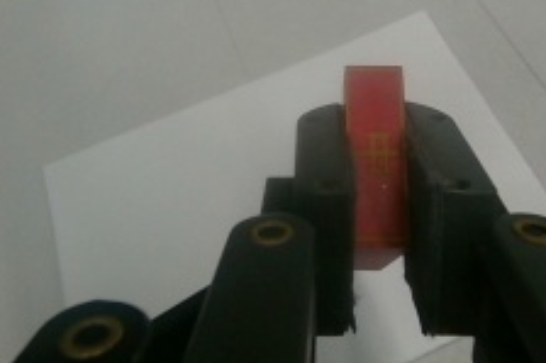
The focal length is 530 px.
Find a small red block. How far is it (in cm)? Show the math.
Position in the image: (376, 144)
Edge pixels: (375, 66), (375, 269)
Apparent span = 269 - 66 = 203 px
Real span ≈ 3.9 cm
Depth = focal length * real span / apparent span = 530 * 3.9 / 203 = 10.2 cm
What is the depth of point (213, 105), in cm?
19.1
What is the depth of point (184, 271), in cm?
16.4
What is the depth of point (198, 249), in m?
0.167
